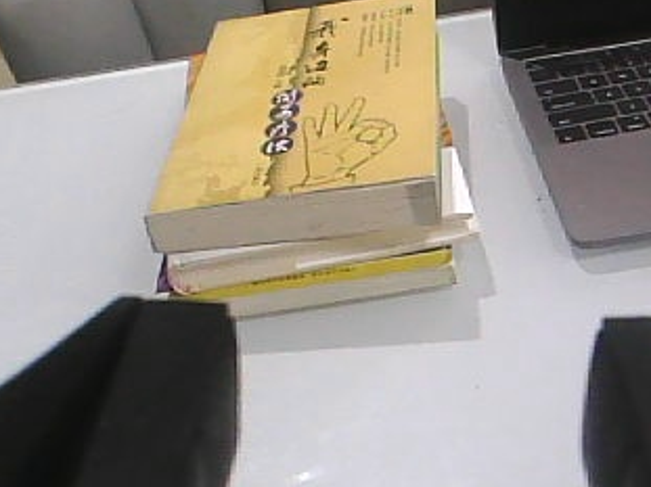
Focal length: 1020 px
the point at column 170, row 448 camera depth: 8.9 cm
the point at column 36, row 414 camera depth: 8.7 cm
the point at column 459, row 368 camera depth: 47.8 cm
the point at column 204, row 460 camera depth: 9.5 cm
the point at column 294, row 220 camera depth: 50.4 cm
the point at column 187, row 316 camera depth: 10.8 cm
